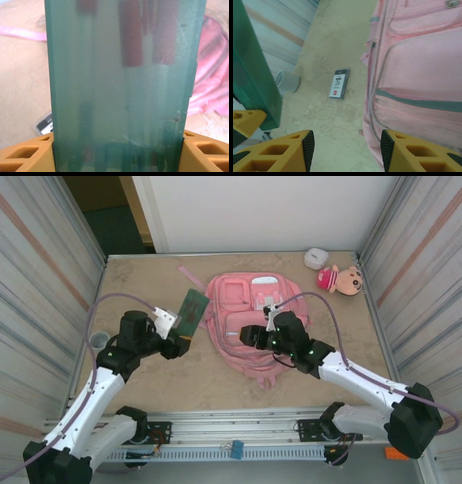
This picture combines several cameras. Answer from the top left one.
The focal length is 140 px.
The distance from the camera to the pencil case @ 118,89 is 6.1 centimetres.
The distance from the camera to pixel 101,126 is 6.4 centimetres.
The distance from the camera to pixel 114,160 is 6.7 centimetres.
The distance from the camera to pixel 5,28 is 35.6 centimetres.
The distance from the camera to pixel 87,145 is 6.6 centimetres.
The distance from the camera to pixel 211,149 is 6.3 centimetres.
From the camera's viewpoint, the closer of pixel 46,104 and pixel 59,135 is pixel 59,135.
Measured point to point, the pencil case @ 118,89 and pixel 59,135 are 3.5 centimetres apart.
